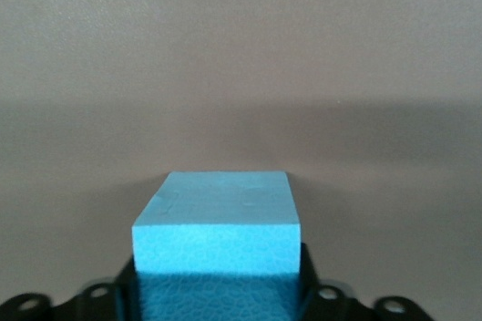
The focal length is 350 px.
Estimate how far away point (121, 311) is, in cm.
11.5
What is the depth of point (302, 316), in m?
0.099
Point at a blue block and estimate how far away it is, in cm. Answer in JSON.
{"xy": [217, 238], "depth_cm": 12.5}
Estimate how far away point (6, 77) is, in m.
0.172
